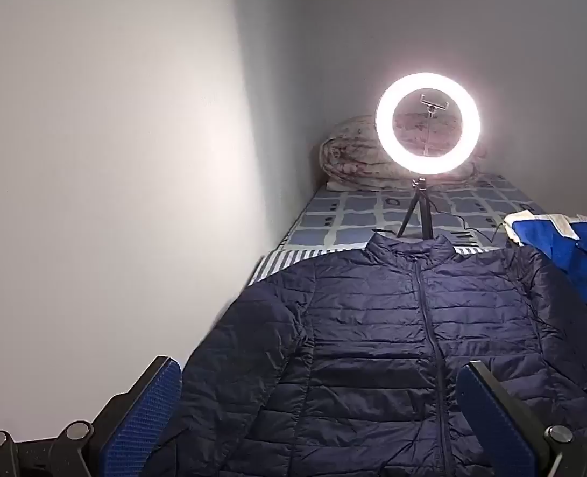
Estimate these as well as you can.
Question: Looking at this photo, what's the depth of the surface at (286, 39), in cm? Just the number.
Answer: 110.0

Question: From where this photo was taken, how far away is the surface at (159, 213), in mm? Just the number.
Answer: 498

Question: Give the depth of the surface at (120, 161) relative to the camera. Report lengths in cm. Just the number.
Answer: 40.8

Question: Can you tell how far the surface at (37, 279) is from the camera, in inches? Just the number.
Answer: 11.0

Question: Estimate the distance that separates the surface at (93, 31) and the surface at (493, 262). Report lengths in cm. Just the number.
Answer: 90.8

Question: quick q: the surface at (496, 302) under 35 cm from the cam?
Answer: No

